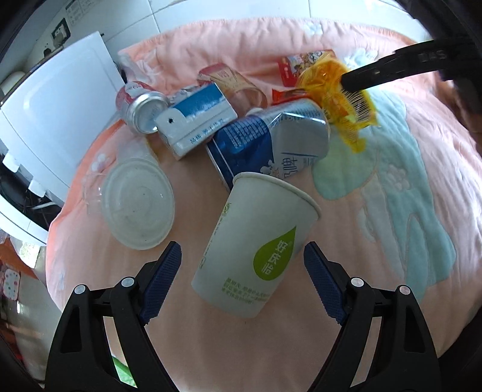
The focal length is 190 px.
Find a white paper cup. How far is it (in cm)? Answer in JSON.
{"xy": [267, 219], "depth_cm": 10.2}
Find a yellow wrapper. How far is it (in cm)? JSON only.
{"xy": [325, 71], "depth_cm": 12.9}
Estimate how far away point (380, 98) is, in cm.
28.3
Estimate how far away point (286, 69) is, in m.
0.29
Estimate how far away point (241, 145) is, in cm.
15.1
